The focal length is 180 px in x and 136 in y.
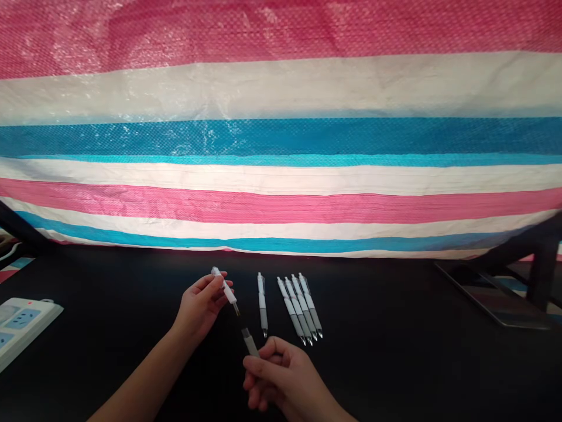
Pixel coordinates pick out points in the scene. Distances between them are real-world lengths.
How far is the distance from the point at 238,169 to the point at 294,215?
131 millimetres

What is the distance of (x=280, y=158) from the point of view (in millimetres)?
229

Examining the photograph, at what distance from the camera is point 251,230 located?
324mm

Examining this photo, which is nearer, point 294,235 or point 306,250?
point 294,235

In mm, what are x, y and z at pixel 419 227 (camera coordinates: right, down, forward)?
(235, 37, 388)

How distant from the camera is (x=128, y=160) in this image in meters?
0.220

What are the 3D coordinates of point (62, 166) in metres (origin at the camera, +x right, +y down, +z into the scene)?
(-0.358, -0.098, 0.229)

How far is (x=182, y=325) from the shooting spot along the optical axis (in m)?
0.239

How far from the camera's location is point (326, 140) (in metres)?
0.219

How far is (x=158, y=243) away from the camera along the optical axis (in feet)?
1.103

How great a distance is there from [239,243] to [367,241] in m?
0.254

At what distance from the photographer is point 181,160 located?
222 mm

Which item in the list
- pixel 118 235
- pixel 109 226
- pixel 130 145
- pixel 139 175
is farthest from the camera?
pixel 118 235

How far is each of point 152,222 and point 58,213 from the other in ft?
0.679

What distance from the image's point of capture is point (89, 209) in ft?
0.846

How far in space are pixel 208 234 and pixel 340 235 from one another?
242 mm

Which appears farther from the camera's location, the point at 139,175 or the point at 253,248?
the point at 253,248

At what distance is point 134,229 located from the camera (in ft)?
0.957

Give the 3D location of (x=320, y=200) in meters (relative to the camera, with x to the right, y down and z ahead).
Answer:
(0.057, -0.021, 0.295)

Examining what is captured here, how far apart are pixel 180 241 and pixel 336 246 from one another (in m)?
0.317

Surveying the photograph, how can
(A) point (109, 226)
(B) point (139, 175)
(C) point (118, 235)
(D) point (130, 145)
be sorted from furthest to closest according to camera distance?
(C) point (118, 235)
(A) point (109, 226)
(B) point (139, 175)
(D) point (130, 145)

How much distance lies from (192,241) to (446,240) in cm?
51.3

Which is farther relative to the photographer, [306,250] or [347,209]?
[306,250]
